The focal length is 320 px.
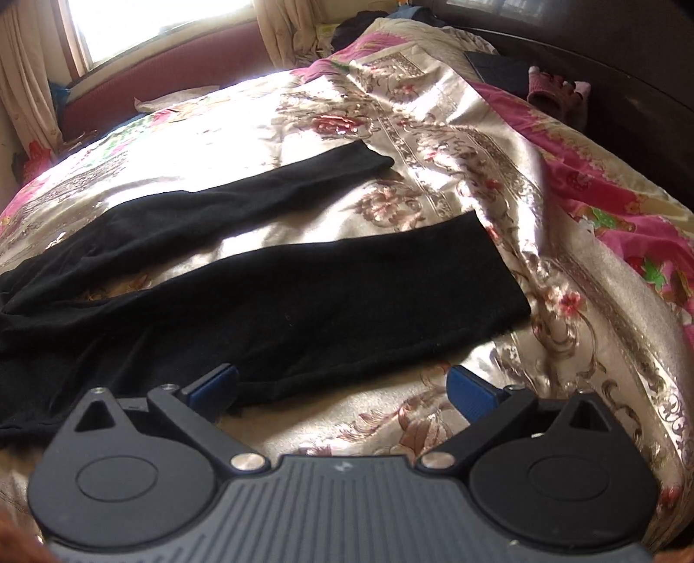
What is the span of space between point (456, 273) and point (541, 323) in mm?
79

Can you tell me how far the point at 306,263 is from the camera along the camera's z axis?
28.3 cm

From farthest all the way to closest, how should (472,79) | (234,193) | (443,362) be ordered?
(472,79) → (234,193) → (443,362)

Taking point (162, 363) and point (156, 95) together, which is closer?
point (162, 363)

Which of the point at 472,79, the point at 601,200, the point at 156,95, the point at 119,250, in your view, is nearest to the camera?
the point at 601,200

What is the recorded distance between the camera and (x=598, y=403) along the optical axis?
6.6 centimetres

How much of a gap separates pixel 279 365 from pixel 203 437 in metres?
0.17

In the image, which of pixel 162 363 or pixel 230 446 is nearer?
pixel 230 446

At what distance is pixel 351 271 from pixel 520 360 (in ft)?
0.50

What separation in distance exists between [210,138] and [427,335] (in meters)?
0.61

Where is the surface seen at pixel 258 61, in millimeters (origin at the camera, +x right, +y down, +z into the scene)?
(-519, -1436, 1600)

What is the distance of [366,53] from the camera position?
0.63 m

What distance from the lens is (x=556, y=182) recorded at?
1.001 feet

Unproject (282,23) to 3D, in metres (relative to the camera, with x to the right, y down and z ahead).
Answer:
(-0.365, -1.654, 1.460)

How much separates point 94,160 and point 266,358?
1047 mm

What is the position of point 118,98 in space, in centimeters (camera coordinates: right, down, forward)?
(-148.9, -128.6, 147.7)

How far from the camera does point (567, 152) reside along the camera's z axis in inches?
13.11

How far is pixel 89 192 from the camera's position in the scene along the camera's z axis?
539mm

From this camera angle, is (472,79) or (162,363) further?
(472,79)

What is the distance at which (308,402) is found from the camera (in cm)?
21.3

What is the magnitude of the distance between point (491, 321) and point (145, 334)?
288 millimetres

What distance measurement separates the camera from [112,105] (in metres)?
1.48

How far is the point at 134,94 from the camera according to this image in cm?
150.0
